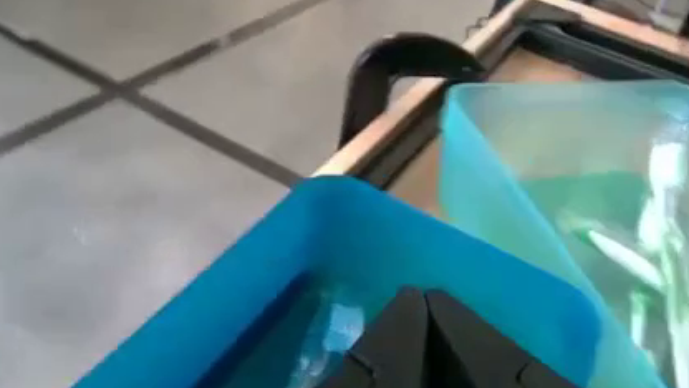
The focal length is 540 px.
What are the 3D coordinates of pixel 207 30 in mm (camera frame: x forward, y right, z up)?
(2402, -589, 703)

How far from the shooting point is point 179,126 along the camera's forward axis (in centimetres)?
180.2

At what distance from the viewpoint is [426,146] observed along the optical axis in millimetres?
360

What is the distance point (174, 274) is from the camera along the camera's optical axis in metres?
1.31

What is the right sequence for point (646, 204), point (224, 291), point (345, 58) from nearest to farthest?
point (224, 291)
point (646, 204)
point (345, 58)

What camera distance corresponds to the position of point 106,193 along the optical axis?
1.51m

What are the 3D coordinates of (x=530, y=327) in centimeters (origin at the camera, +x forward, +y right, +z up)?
(20.6, 7.4, -5.3)

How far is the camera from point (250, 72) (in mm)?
2159

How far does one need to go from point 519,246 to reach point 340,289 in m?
0.08

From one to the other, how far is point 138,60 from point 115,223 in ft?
3.03

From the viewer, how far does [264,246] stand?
0.21 metres

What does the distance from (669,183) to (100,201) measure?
1454 mm

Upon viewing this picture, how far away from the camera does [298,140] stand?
71.64 inches

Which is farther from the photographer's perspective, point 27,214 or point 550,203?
point 27,214

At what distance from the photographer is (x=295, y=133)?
185.5cm

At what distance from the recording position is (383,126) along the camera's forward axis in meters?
0.35

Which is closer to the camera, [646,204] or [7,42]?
[646,204]

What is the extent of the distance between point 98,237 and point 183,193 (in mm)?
261

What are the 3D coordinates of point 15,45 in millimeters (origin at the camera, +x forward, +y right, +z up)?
(2069, -1213, 544)

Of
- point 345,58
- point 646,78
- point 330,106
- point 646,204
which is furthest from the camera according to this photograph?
point 345,58

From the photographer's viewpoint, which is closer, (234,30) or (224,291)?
(224,291)

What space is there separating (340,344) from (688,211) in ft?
0.75

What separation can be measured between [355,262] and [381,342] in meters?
0.17
